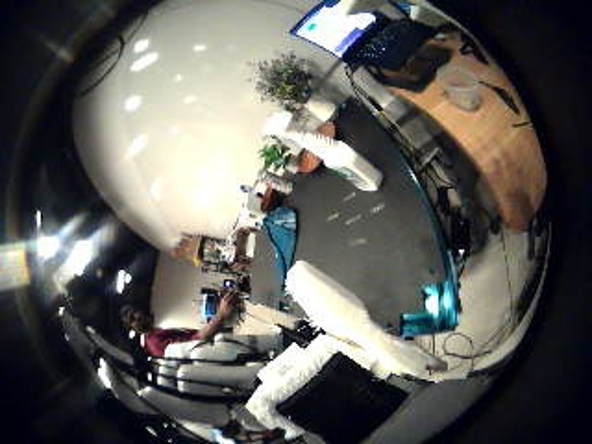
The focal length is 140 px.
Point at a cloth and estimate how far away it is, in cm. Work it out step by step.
Location: (280, 221)
Opposite edges: (279, 208), (279, 278)
Size in pixels = 278 − 208 = 70 px
Real size ≈ 34.4 cm
Depth = focal length × real size ÷ size in pixels = 140 × 34.4 ÷ 70 = 68.8 cm
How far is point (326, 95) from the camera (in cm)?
53.6
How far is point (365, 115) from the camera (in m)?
0.388
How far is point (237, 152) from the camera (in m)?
0.945
